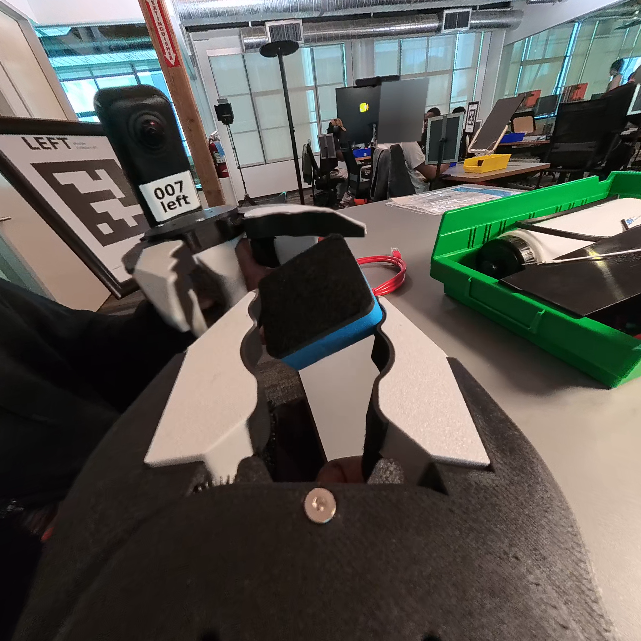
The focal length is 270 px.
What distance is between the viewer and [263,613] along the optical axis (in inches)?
1.54

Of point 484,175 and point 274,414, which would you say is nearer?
point 274,414

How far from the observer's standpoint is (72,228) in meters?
0.455

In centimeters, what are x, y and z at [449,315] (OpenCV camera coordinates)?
(15.1, -0.6, 31.6)

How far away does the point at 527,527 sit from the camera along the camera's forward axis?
52mm

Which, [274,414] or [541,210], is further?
[274,414]

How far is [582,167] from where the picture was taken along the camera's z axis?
2.911 metres

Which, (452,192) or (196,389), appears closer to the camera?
(196,389)

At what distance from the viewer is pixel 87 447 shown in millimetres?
227

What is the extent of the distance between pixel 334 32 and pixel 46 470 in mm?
6718

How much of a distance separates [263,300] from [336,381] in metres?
0.148

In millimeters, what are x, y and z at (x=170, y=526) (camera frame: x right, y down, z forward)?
(-27, 36, 47)

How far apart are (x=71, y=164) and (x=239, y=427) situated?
67.1 cm

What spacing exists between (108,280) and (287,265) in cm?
49.9

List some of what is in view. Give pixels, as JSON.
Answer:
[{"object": "red cable", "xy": [392, 274]}]

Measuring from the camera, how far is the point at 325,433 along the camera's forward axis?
0.209 m

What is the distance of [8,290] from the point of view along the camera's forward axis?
0.290 meters

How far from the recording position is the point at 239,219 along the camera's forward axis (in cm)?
21.1
